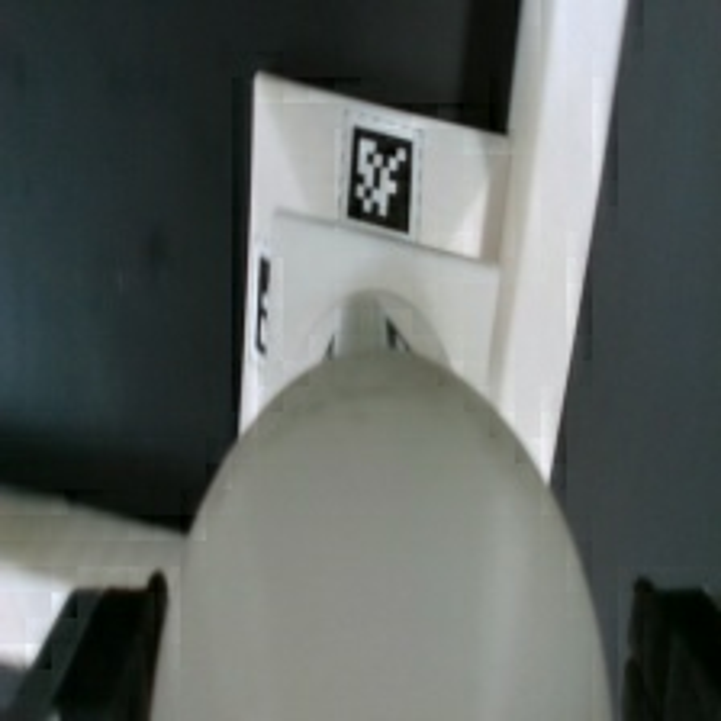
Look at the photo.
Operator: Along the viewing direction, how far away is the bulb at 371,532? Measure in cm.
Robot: Around 6.3 centimetres.
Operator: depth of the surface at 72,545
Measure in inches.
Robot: Its depth is about 7.4 inches.
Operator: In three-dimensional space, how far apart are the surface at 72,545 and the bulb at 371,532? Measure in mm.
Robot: I get 168 millimetres.
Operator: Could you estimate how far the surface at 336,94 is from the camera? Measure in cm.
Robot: Estimated at 17.3 centimetres.
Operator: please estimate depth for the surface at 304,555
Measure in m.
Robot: That's 0.063 metres.
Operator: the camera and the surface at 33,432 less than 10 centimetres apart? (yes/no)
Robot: no
